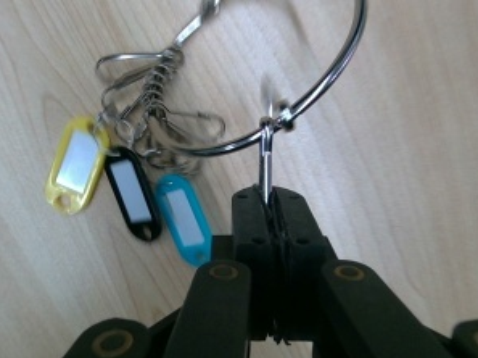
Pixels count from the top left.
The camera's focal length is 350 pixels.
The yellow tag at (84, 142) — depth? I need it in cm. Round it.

approximately 16 centimeters

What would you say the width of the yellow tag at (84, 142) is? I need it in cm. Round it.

approximately 2 centimeters

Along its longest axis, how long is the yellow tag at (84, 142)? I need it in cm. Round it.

approximately 5 centimeters

